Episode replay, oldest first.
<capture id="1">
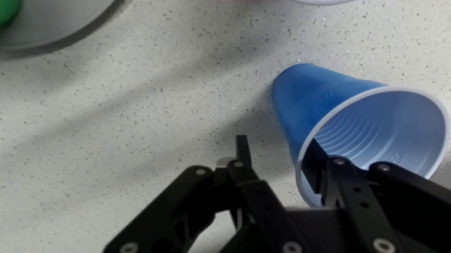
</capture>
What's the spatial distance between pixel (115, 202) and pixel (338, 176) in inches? My estimate is 10.6 inches.
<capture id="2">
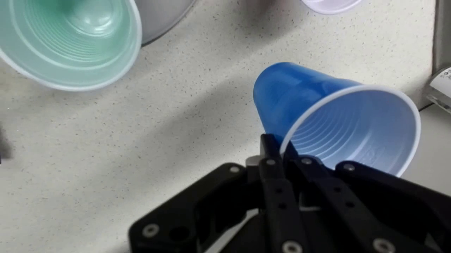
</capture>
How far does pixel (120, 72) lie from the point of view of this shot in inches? Estimated at 7.6 inches.
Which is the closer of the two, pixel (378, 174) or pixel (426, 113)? Pixel (378, 174) is nearer.
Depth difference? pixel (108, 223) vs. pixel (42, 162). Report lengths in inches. My estimate is 3.5 inches.
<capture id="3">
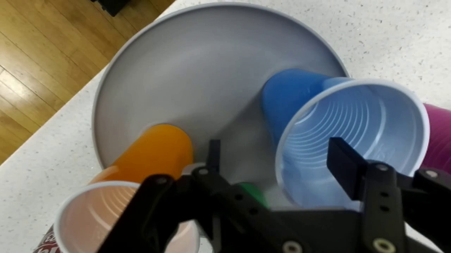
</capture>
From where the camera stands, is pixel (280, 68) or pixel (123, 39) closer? Pixel (280, 68) is the nearer one.
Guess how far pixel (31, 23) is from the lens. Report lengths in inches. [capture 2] About 7.9 inches from the camera.
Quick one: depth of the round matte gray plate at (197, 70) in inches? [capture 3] Approximately 9.6 inches.
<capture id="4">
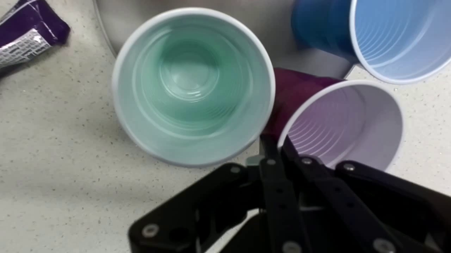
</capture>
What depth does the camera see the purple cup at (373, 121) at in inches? That's 7.2 inches.
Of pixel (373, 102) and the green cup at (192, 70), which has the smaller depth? Going with pixel (373, 102).
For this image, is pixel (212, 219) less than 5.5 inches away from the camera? yes
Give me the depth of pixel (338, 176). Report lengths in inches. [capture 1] Around 4.3 inches.
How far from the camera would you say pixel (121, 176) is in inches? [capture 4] It's 11.4 inches away.
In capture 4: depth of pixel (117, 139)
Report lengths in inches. It's about 10.8 inches away.
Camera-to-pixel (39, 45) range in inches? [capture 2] Roughly 7.9 inches from the viewpoint.
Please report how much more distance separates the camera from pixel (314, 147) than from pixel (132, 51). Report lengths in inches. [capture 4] Around 3.2 inches, I think.
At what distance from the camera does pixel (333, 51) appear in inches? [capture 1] About 9.4 inches.
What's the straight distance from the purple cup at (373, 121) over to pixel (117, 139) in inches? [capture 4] 9.5 inches or so.
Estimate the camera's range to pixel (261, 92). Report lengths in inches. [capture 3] 10.1 inches from the camera.
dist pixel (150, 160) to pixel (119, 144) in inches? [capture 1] The distance is about 1.4 inches.
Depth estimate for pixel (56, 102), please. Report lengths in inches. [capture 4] 10.0 inches.
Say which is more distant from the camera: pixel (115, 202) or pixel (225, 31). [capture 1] It's pixel (115, 202).
